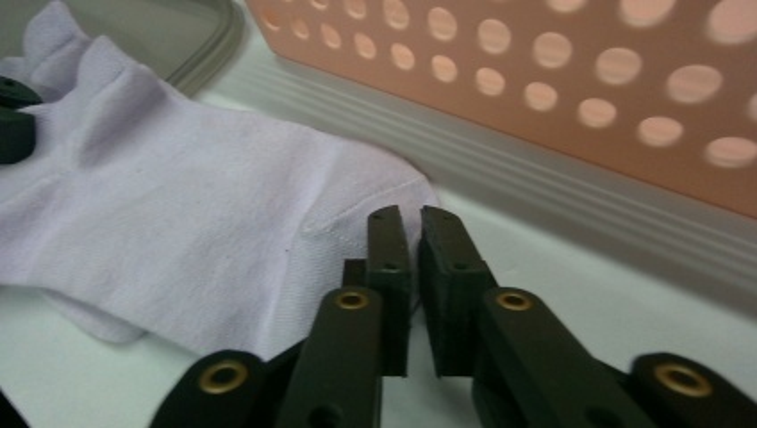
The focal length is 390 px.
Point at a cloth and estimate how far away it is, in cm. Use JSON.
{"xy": [188, 207], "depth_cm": 11.4}
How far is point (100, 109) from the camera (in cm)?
13.3
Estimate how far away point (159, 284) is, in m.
0.100
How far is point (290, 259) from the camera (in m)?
0.099
